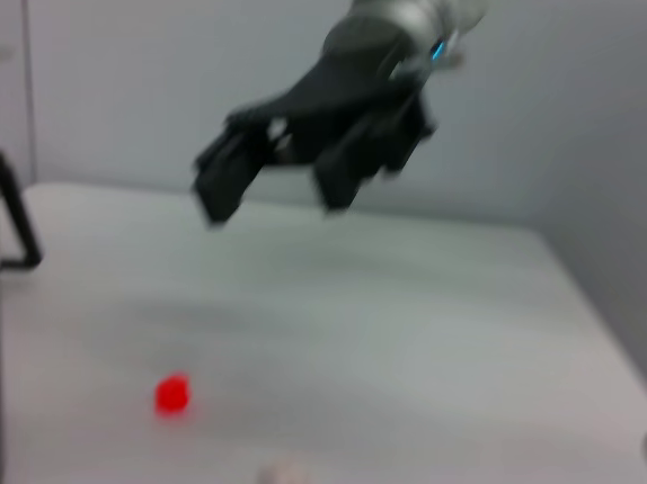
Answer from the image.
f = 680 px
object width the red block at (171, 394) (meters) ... 0.019
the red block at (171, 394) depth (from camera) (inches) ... 14.6
